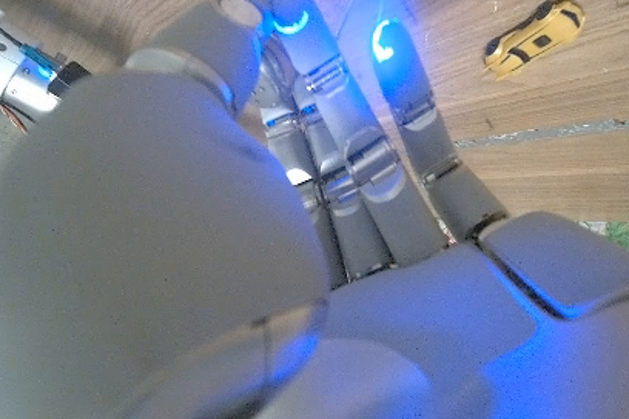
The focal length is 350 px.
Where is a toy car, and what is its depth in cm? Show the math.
Location: (532, 36)
Endpoints: (524, 21), (544, 55)
Apparent span = sqrt((544 - 524)**2 + (55 - 21)**2) = 39 px
Real span ~ 2.7 cm
Depth = focal length * real span / apparent span = 350 * 2.7 / 39 = 24.2 cm
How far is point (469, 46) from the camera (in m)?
0.28
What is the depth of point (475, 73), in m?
0.31
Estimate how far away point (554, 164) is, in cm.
41.3
